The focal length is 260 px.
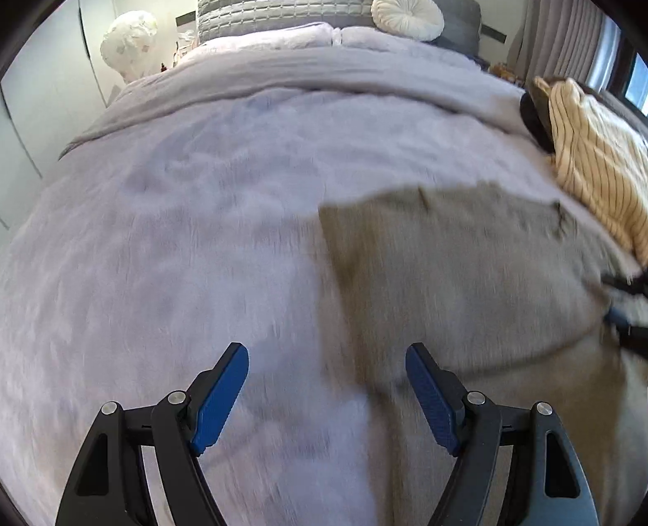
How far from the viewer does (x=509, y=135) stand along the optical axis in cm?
37.4

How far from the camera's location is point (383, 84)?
1.269 feet

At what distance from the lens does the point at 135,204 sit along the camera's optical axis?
0.736 ft

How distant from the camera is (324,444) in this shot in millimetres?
126

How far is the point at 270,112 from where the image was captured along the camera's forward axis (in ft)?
1.158

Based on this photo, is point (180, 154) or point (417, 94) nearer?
point (180, 154)

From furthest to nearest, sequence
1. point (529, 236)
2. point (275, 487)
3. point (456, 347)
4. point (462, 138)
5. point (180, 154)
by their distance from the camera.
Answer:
point (462, 138) → point (180, 154) → point (529, 236) → point (456, 347) → point (275, 487)

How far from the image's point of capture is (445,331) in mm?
161

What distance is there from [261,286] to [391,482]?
163mm

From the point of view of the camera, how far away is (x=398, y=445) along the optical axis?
0.399 ft

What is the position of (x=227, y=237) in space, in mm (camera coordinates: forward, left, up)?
(203, 81, 22)

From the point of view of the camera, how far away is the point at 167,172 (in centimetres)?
25.5

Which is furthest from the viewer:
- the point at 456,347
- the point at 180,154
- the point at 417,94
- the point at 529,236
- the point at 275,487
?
the point at 417,94

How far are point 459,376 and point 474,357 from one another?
20 millimetres

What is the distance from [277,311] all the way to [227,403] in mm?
93

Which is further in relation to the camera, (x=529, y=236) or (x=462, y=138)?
(x=462, y=138)

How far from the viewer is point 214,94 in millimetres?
402

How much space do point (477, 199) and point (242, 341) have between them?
0.871 ft

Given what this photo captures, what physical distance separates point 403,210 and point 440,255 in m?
0.055

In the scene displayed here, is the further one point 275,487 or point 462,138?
point 462,138

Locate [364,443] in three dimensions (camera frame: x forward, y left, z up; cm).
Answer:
(12.6, -2.5, -11.0)

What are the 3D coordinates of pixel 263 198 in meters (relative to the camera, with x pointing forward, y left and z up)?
(0.228, 0.056, 0.061)

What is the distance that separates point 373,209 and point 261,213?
0.099 meters
